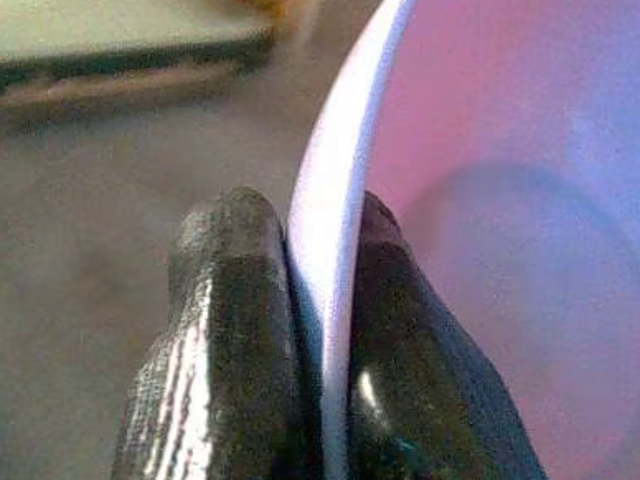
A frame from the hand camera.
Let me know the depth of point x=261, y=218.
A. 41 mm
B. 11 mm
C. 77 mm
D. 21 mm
C. 77 mm

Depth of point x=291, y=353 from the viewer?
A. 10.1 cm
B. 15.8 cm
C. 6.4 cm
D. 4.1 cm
C. 6.4 cm

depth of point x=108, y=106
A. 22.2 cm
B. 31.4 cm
B. 31.4 cm

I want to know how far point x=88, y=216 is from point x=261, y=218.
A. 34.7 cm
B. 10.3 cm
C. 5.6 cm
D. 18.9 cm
D. 18.9 cm

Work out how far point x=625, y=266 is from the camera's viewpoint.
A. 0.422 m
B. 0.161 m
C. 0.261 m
B. 0.161 m

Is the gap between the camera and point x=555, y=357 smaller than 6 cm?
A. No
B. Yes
A. No

